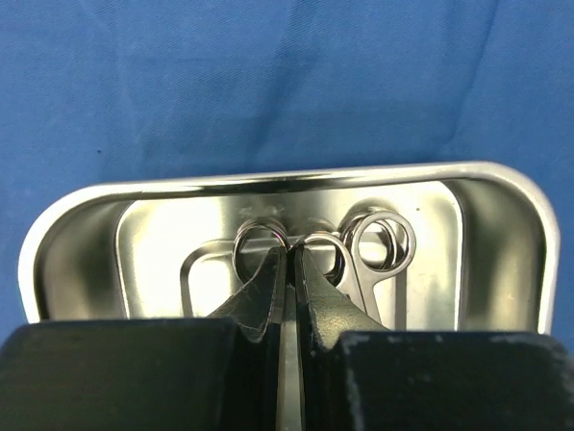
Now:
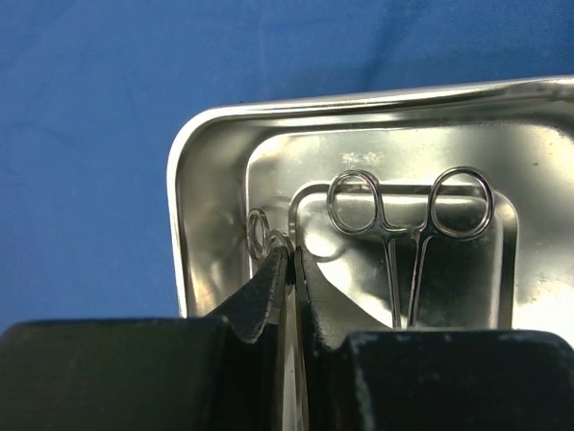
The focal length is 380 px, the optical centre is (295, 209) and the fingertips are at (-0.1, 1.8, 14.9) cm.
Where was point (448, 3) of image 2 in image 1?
[339, 60]
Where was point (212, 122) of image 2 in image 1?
[92, 201]
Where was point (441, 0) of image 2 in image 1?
[333, 57]
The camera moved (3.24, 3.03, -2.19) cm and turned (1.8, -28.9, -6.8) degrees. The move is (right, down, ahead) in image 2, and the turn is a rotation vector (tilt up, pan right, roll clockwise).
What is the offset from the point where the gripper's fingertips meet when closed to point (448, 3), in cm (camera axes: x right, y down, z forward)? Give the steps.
Match in image 1: (339, 60)
Lens distortion: small
With the camera's turn undone = (339, 60) rotated by (-1.8, 28.9, 6.8) degrees = (586, 62)
Shift in x = 586 − 448 = 138 px
Pixels from centre = 586 − 295 = 291 px
Depth = (focal length × move right − pixels from centre × move ahead) / shift = (380 × 3.24 − 291 × (-2.19)) / 138 = (1231.2 − (-637.29)) / 138 = 1868.49 / 138 = 13.5 cm
Right of the camera ≈ 5.6 cm
Down from the camera ≈ -7.4 cm
Offset = (right, down, depth) − fingertips = (5.6, -7.4, 13.5) − (-0.1, 1.8, 14.9) = (5.7, -9.2, -1.4) cm
Between the fingers? no
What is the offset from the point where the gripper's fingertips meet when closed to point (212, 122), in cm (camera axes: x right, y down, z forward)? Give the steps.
Match in image 1: (92, 201)
Lens distortion: small
With the camera's turn undone = (92, 201) rotated by (-1.8, 28.9, 6.8) degrees = (301, 203)
Shift in x = 301 − 212 = 89 px
Pixels from centre = 301 − 295 = 6 px
Depth = (focal length × move right − pixels from centre × move ahead) / shift = (380 × 3.24 − 6 × (-2.19)) / 89 = (1231.2 − (-13.14)) / 89 = 1244.34 / 89 = 14.0 cm
Right of the camera = (x − centre x) × depth / focal length = (212 − 295) × 14.0 / 380 = -3.1 cm
Down from the camera = (y − centre y) × depth / focal length = (122 − 209) × 14.0 / 380 = -3.2 cm
Offset = (right, down, depth) − fingertips = (-3.1, -3.2, 14.0) − (-0.1, 1.8, 14.9) = (-3.0, -5.0, -0.9) cm
Between the fingers? no
